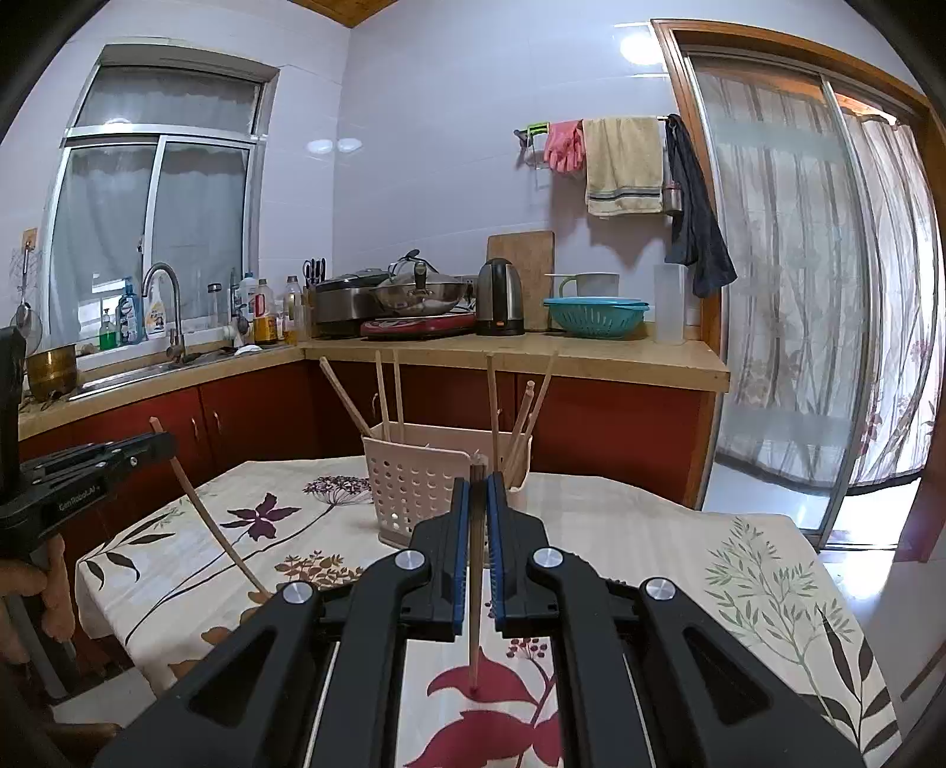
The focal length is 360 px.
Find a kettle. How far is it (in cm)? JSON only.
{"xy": [497, 283], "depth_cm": 99.7}
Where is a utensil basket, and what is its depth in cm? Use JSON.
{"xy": [412, 475], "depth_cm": 38.1}
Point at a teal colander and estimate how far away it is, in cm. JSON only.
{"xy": [583, 315], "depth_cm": 91.6}
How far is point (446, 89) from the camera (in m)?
1.177
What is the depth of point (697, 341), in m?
0.949
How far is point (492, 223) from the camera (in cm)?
125.1
